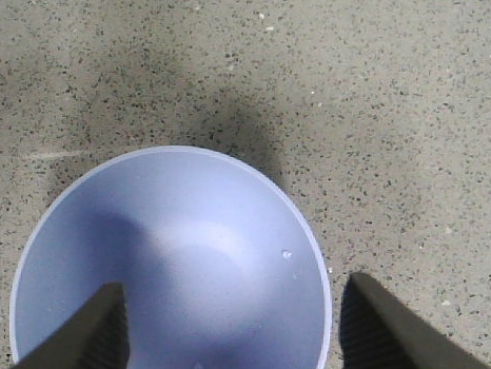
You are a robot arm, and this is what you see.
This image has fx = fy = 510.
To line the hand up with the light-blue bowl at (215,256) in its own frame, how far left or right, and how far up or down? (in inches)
0.4 in to the left; 3.0 in down
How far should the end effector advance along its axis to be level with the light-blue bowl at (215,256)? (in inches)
6.4 in
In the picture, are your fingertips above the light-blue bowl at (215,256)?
no
